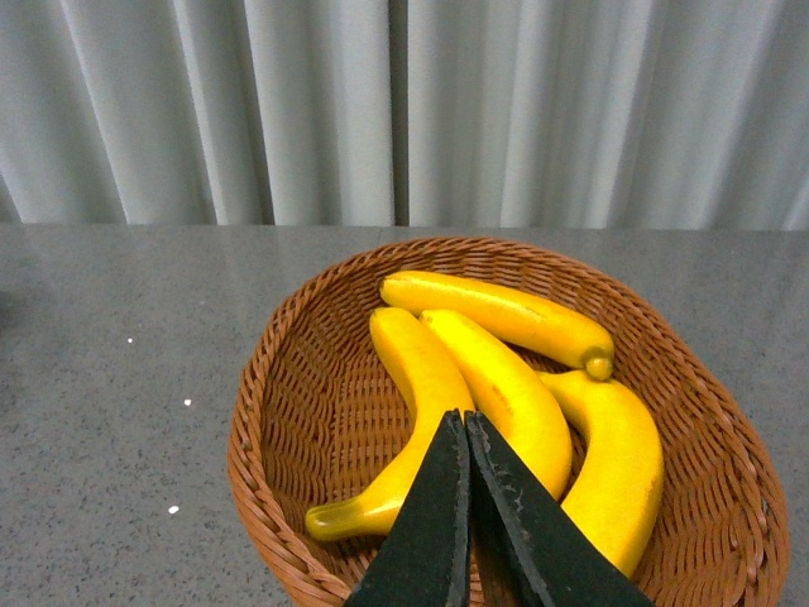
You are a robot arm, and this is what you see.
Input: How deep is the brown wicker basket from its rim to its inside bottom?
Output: 2.3 inches
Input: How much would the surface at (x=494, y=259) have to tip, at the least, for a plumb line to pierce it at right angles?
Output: 74 deg
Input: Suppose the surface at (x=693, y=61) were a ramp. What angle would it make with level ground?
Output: 86 deg
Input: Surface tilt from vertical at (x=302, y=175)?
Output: 2 deg
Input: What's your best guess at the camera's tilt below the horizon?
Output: 31 deg
